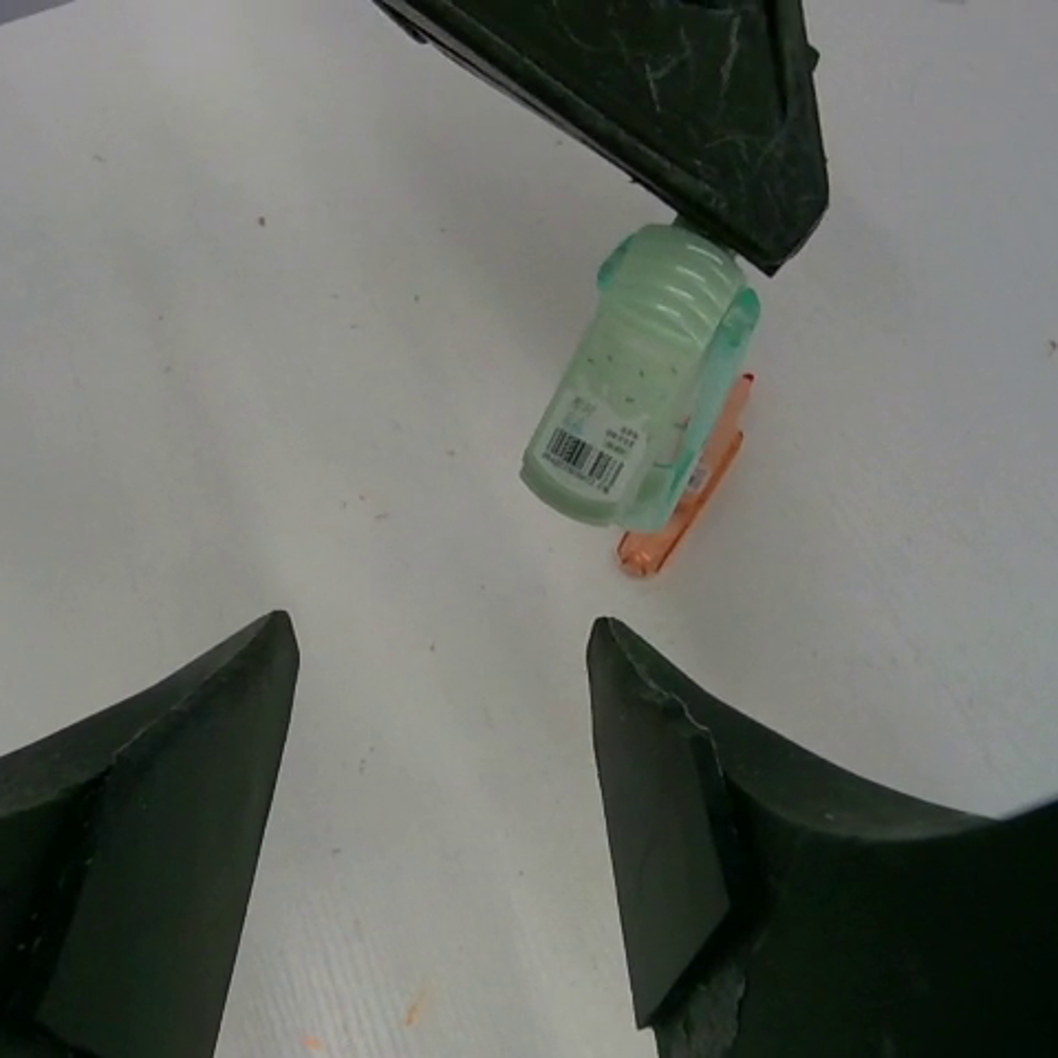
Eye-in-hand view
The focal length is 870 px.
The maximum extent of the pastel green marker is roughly 5 centimetres.
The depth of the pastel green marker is 13 centimetres.
